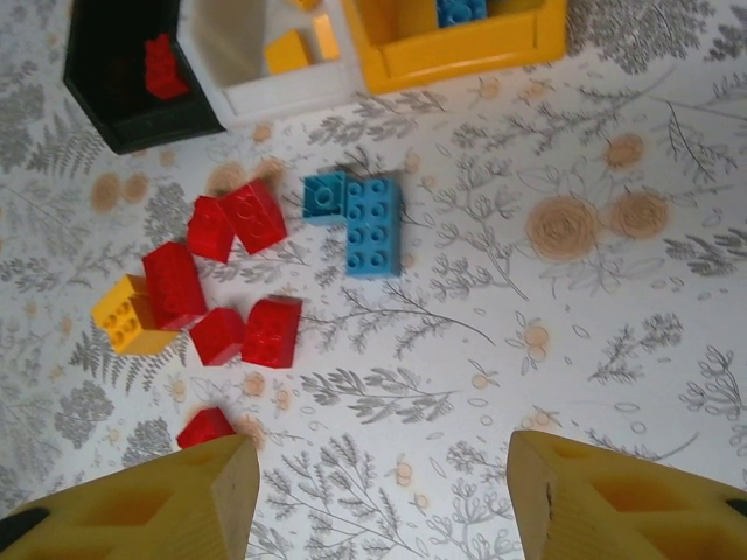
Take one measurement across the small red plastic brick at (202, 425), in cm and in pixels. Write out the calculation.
Actual span ≈ 3.4 cm
Edges: (180, 432), (226, 419)
Apparent span = √((226 − 180)² + (432 − 419)²) = 48 px
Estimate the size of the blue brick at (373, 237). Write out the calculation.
Actual span ≈ 6.3 cm
Edges: (373, 180), (373, 277)
Apparent span = 277 − 180 = 97 px
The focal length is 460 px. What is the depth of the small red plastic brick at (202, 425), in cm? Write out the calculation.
Distance = focal length × actual span ÷ apparent span = 460 × 3.4 ÷ 48 = 32.6 cm
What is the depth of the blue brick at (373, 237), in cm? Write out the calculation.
Distance = focal length × actual span ÷ apparent span = 460 × 6.3 ÷ 97 = 29.9 cm
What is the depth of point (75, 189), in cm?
45.1
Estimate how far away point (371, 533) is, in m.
0.284
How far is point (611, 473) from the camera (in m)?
0.071
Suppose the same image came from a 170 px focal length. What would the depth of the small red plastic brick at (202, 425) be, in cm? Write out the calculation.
Distance = focal length × actual span ÷ apparent span = 170 × 3.4 ÷ 48 = 12.0 cm
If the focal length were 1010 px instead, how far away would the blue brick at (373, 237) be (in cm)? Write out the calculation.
Distance = focal length × actual span ÷ apparent span = 1010 × 6.3 ÷ 97 = 65.6 cm
